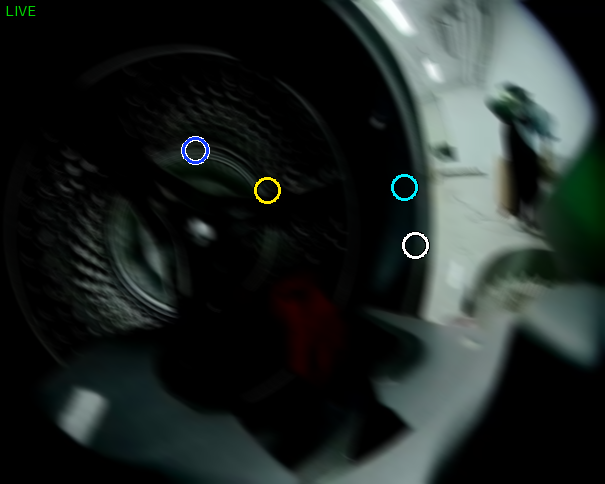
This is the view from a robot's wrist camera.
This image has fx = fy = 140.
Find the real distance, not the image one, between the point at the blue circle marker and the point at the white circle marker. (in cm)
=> 55.6
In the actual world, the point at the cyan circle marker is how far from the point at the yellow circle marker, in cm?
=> 43.8
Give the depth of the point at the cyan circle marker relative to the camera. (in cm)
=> 12.3
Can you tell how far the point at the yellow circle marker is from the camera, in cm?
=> 48.0
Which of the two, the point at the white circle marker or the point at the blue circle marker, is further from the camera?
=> point at the blue circle marker
